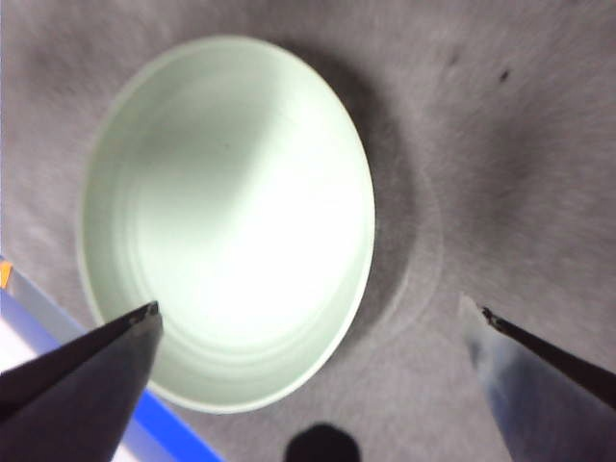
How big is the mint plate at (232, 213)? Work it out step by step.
Physical size ≈ 19.6 cm
Edge pixels: (213, 413), (241, 38)
Size in pixels = √((241 − 213)² + (413 − 38)²) = 376 px
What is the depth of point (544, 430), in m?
0.10
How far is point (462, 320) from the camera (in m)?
0.14
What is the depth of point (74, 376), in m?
0.09
